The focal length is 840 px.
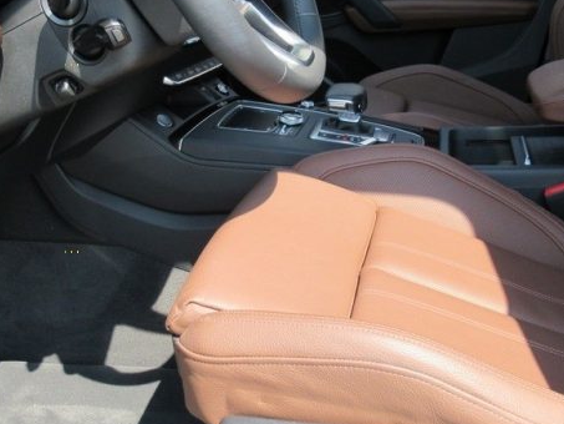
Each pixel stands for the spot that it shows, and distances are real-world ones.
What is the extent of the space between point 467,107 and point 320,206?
1112 millimetres

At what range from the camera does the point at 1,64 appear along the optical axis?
118cm

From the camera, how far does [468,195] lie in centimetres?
134

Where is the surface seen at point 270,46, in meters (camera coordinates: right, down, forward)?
(-0.01, -0.20, 1.04)

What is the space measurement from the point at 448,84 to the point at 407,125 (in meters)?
0.45

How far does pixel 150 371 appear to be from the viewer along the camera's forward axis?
1.66m

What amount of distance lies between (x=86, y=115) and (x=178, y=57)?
13.1 inches

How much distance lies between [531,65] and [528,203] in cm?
144

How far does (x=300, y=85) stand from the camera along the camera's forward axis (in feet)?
3.64

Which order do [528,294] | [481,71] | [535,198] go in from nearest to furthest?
1. [528,294]
2. [535,198]
3. [481,71]

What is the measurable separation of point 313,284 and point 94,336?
763 millimetres

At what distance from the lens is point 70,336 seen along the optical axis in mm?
1679

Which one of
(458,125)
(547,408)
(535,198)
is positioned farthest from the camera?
(458,125)

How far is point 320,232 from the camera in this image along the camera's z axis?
1.17 meters

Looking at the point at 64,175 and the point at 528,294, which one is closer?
the point at 528,294

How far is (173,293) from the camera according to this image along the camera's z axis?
5.49ft

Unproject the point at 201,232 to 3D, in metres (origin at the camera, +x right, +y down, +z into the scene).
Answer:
(-0.16, 0.04, 1.64)

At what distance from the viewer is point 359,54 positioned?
8.94 feet

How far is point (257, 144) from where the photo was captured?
166 centimetres

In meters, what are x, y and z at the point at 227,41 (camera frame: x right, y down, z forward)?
(-0.06, -0.20, 0.96)

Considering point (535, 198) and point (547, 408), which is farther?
point (535, 198)

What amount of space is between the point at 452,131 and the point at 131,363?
82 centimetres

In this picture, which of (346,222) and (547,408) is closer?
(547,408)
